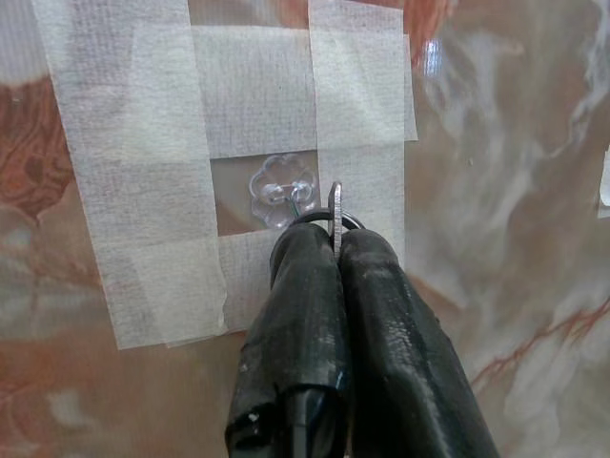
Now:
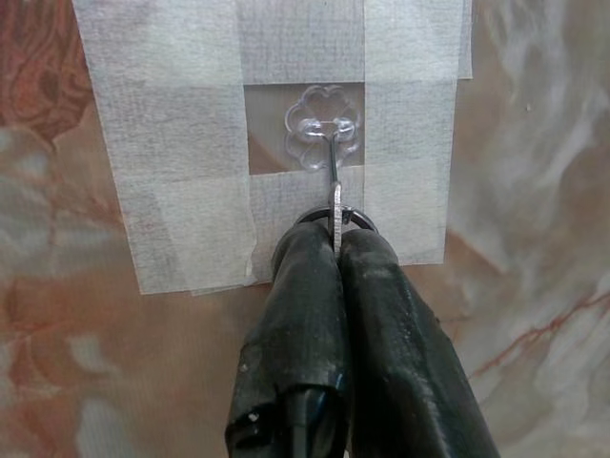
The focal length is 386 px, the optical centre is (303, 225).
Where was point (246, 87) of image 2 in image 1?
[212, 161]
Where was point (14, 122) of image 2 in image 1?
[2, 202]
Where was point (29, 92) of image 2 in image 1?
[16, 176]
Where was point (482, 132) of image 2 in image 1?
[431, 185]
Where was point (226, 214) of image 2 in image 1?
[197, 272]
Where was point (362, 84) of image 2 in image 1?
[315, 151]
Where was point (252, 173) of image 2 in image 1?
[220, 234]
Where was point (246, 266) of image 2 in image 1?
[218, 318]
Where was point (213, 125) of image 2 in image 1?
[184, 194]
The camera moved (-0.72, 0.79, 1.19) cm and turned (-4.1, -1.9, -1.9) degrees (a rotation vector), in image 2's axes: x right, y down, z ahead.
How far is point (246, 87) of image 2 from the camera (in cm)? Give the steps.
Same point in image 1: (212, 161)
Lens distortion: small
With the camera's turn undone = (212, 161) rotated by (4.1, 1.9, 1.9) degrees = (227, 130)
Shift in y = 130 - 87 = 43 px
Pixels from centre = 130 - 225 = -95 px
Depth = (focal length · move down - pixels from centre · move ahead) / shift = (386 · 0.79 - (-95) · 1.19) / 43 = (304.94 - (-113.05)) / 43 = 417.99 / 43 = 9.7 cm
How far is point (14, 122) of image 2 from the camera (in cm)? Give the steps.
Same point in image 1: (2, 202)
Lens distortion: small
With the camera's turn undone = (2, 202) rotated by (4.1, 1.9, 1.9) degrees = (21, 165)
Shift in y = 165 - 122 = 43 px
Pixels from centre = 165 - 225 = -60 px
Depth = (focal length · move down - pixels from centre · move ahead) / shift = (386 · 0.79 - (-60) · 1.19) / 43 = (304.94 - (-71.4)) / 43 = 376.34 / 43 = 8.8 cm
